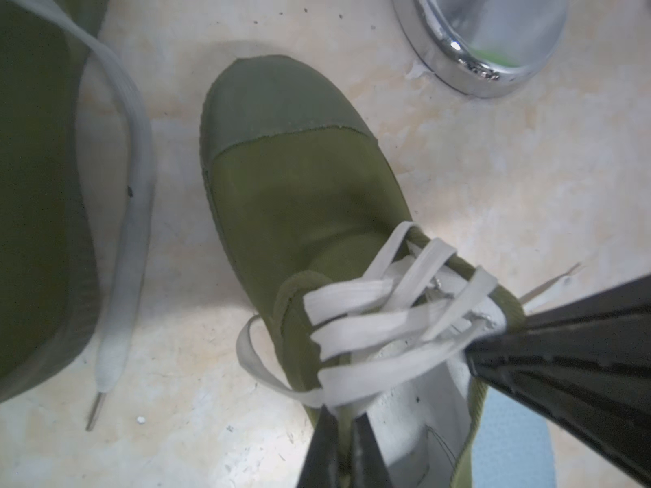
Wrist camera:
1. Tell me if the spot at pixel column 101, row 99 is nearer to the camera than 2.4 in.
no
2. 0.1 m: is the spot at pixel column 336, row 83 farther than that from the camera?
yes
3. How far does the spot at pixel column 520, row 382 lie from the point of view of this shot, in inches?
4 in
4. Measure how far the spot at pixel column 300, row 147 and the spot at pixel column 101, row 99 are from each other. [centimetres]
10 cm
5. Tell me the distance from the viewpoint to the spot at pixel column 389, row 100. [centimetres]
19 cm
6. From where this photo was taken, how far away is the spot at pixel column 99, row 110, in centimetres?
14 cm
